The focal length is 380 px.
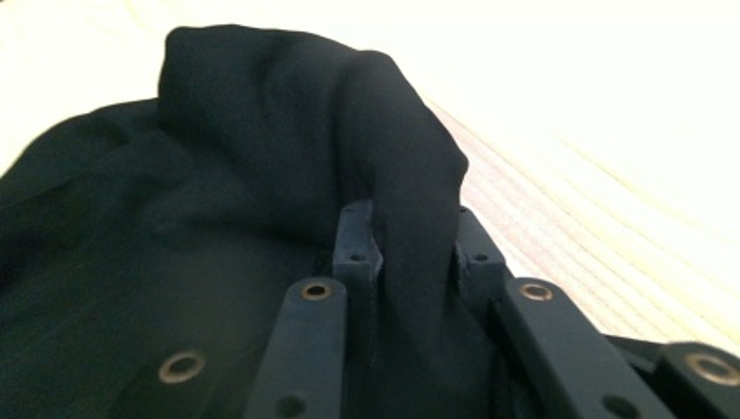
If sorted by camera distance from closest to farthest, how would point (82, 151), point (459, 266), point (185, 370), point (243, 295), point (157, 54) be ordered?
point (185, 370) < point (459, 266) < point (243, 295) < point (82, 151) < point (157, 54)

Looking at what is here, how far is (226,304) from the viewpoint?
0.394 ft

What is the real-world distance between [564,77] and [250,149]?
0.150m

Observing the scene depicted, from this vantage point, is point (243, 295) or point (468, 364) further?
point (243, 295)

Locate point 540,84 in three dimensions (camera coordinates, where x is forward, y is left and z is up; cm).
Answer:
(18.0, -8.2, 5.9)

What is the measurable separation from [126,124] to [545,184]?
0.198 meters

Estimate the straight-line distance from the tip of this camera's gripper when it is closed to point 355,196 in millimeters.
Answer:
31

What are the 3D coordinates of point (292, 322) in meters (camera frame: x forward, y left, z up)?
(0.064, 0.013, -0.019)

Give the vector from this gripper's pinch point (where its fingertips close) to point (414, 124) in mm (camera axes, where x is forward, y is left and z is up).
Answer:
(6, -5, 33)

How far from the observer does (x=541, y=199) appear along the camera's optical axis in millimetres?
149

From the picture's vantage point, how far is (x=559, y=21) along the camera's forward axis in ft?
0.660

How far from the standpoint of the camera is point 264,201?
0.522ft

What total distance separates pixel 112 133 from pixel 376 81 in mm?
141

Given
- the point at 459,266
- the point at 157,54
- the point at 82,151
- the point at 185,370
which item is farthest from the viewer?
the point at 157,54

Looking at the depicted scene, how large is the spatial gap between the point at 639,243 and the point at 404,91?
0.100 metres

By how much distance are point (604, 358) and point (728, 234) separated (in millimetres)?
117

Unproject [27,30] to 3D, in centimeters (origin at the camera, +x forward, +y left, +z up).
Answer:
(30.2, 27.3, 14.2)

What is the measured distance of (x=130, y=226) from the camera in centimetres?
16.7

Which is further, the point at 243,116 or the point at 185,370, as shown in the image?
the point at 243,116

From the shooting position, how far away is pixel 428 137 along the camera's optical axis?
0.382ft

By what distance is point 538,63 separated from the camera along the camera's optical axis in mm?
187

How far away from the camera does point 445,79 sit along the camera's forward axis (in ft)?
0.631

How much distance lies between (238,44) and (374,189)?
0.103m

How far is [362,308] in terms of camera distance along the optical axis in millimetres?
81

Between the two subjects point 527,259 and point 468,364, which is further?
point 527,259

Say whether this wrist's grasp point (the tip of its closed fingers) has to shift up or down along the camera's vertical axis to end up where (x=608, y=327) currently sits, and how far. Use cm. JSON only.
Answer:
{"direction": "down", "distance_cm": 3.2}

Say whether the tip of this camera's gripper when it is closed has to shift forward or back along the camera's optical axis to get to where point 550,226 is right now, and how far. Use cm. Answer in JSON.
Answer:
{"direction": "forward", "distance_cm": 3.1}
